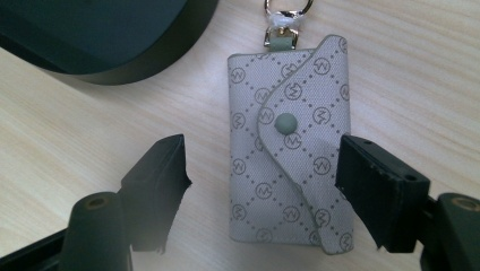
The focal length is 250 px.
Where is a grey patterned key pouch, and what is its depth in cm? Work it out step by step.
Pixel: (290, 209)
Endpoints: (289, 51), (291, 243)
Span in the image = √((291 - 289)² + (243 - 51)²) = 192 px
Actual span ≈ 10.0 cm
Depth = focal length × actual span / span in the image = 250 × 10.0 / 192 = 13.0 cm
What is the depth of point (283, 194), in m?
0.125
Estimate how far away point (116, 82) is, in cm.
15.6
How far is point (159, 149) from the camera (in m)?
0.087
